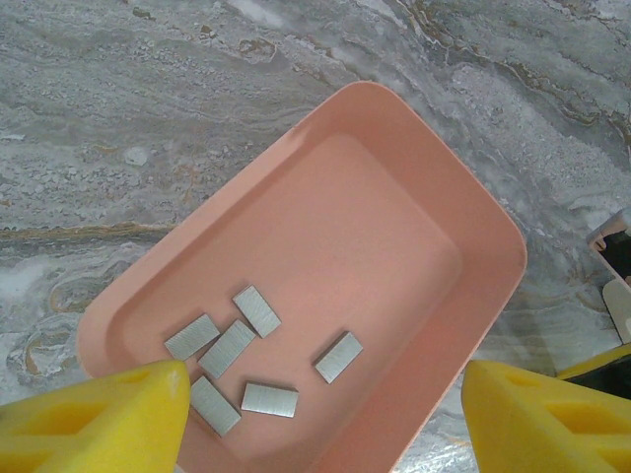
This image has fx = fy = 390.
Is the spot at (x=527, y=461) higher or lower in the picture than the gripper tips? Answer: Lower.
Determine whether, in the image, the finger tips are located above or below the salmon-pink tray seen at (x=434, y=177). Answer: Below.
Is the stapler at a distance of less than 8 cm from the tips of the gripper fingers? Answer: No.
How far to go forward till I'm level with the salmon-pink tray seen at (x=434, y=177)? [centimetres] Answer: 13.9
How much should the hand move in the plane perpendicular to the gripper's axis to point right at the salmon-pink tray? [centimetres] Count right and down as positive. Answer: [6.0, -0.9]
